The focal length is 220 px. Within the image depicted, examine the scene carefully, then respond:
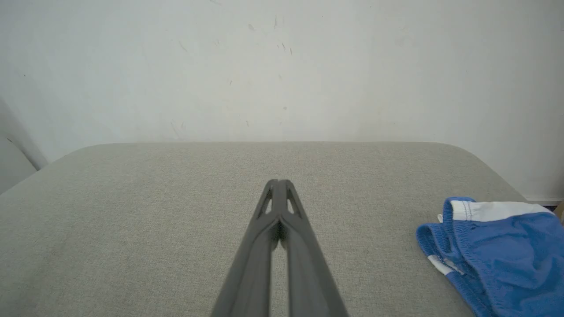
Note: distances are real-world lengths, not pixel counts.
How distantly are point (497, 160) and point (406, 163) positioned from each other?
471 millimetres

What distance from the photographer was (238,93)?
635mm

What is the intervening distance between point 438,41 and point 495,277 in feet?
1.693

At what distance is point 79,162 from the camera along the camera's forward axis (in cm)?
52.3

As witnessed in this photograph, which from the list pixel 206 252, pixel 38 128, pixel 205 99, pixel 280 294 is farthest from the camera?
pixel 38 128

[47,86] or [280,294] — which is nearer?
[280,294]

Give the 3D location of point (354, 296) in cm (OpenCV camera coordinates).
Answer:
(7.8, 14.5, 22.4)

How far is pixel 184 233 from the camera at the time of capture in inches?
11.67

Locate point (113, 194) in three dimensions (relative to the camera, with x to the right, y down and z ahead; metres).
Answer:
(-0.296, 0.066, 0.379)

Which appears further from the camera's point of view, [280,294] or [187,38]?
[187,38]

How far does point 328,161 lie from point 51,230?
478mm

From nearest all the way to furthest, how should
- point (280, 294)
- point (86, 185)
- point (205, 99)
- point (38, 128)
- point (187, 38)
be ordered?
point (280, 294), point (86, 185), point (187, 38), point (205, 99), point (38, 128)

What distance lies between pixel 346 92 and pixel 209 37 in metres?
0.391

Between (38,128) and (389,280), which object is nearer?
(389,280)

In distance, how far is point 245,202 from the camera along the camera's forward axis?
337 millimetres

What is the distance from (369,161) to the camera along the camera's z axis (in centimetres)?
42.7

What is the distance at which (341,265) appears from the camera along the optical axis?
0.818 ft

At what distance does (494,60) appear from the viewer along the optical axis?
1.624 ft

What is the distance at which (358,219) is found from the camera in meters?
0.301

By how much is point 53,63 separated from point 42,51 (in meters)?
0.043

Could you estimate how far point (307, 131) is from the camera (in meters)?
0.672

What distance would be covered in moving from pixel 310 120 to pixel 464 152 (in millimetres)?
382

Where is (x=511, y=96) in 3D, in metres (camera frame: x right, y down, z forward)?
(0.601, -0.159, 0.533)
